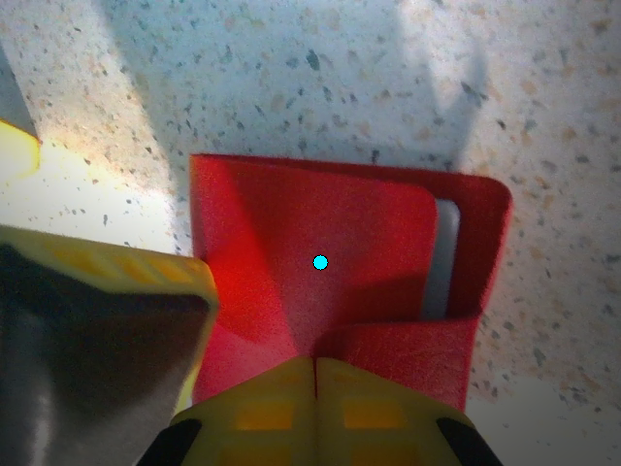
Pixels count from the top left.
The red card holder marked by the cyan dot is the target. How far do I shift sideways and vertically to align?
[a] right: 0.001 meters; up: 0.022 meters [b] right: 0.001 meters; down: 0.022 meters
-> a
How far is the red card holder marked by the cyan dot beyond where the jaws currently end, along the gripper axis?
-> 0.019 meters
